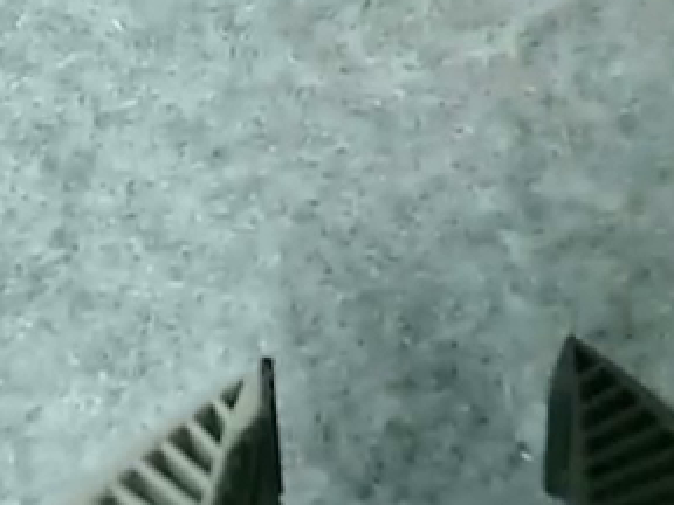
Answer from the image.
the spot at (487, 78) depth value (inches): 5.5
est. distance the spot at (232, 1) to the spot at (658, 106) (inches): 2.4
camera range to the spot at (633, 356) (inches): 5.1
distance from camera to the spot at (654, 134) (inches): 5.3
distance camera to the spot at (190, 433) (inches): 4.4
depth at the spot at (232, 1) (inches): 6.0
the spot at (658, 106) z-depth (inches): 5.3
